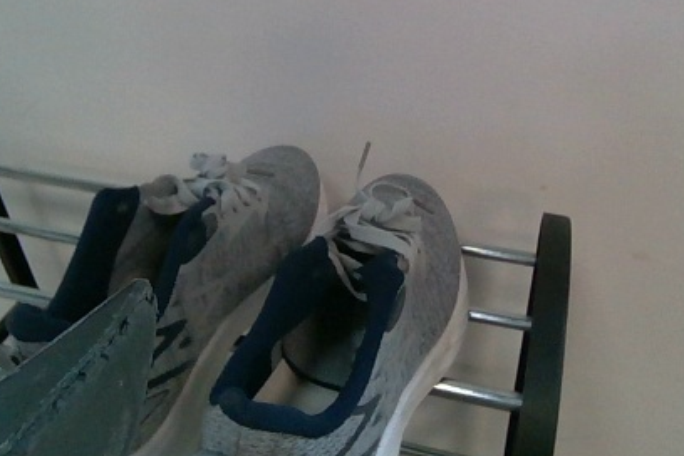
The shoes at column 202, row 245 sits 32.3 cm from the camera.
Relative to the end effector, the shoes at column 202, row 245 falls on the left.
